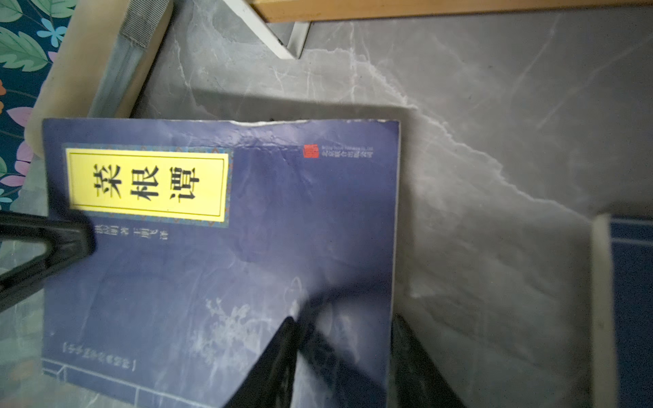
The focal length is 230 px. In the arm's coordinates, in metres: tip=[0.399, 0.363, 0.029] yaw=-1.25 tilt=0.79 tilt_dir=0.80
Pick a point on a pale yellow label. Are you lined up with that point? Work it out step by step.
Pale yellow label: at (171, 184)
Where the gripper would land if lowered straight down: (338, 327)
Error right in the picture ≈ -0.081 m
Error up in the picture ≈ 0.060 m
Picture right, in the arm's axes = (cos(yaw), sin(yaw)) = (cos(-1.25), sin(-1.25)) = (0.315, -0.949)
Picture up, in the arm's axes = (-sin(yaw), cos(yaw)) = (0.949, 0.315)
Move = error right · picture right + error up · picture up = -0.081 · (0.315, -0.949) + 0.060 · (0.949, 0.315) = (0.031, 0.096) m
New position = tip + move = (0.399, 0.363) + (0.031, 0.096) = (0.430, 0.459) m
Length of the move = √(0.031² + 0.096²) = 0.101 m
Lined up (within 0.02 m)? 0.101 ≥ 0.02, so no
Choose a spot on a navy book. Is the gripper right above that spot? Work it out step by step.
Navy book: at (243, 218)
Where the gripper would land if lowered straight down: (338, 327)
Error right in the picture ≈ -0.041 m
Error up in the picture ≈ 0.043 m
Picture right, in the arm's axes = (cos(yaw), sin(yaw)) = (cos(-1.25), sin(-1.25)) = (0.315, -0.949)
Picture up, in the arm's axes = (-sin(yaw), cos(yaw)) = (0.949, 0.315)
Move = error right · picture right + error up · picture up = -0.041 · (0.315, -0.949) + 0.043 · (0.949, 0.315) = (0.028, 0.052) m
New position = tip + move = (0.399, 0.363) + (0.028, 0.052) = (0.427, 0.415) m
Length of the move = √(0.028² + 0.052²) = 0.059 m
Lined up (within 0.02 m)? 0.059 ≥ 0.02, so no
